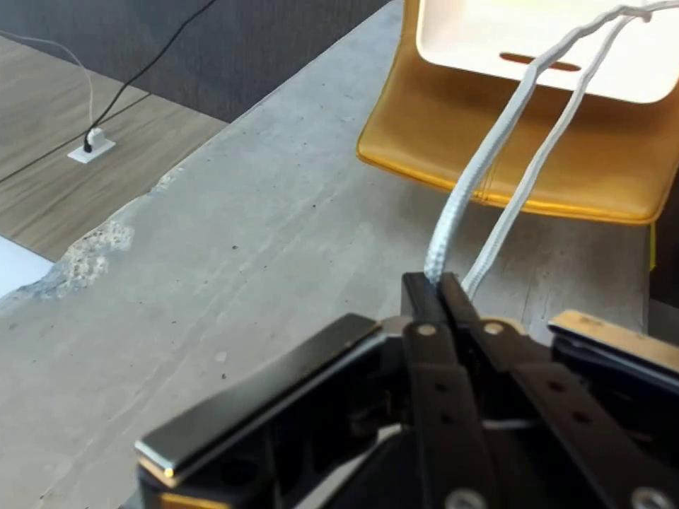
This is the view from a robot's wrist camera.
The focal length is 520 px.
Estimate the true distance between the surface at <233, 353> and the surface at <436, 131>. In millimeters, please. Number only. 380
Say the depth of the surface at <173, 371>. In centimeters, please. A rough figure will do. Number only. 58
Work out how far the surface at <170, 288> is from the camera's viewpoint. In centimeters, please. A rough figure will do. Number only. 67
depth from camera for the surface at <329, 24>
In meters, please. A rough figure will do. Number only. 1.65
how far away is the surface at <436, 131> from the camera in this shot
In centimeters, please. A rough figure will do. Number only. 68
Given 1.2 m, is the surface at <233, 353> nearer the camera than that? yes
